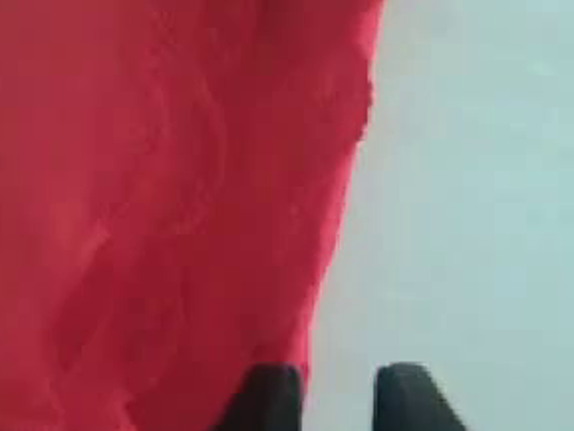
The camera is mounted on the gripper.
Is the surface at (191,106) out past 300 millimeters from the camera?
no

Please give distance of the surface at (261,334) from the surface at (205,102). Use mm. No need to be exact.
56 millimeters

Looking at this photo, what's the depth of the surface at (374,177), in mm? No need to be exact.
229 millimeters

How far does the camera sit from the surface at (183,28), in mm? No need to be exact.
229 millimeters

how far away is the surface at (261,334) from the camera in this shot
Use mm. No need to be exact.
230 millimeters

What's the camera depth reading for the surface at (350,428), in mm? No need to be exact.
234 millimeters

Distance of the surface at (481,165) from the lens, in mm? No need to be exact.
227 millimeters

Distance from the surface at (191,106) to the surface at (481,165), in mm? No need to be exact.
70 millimeters

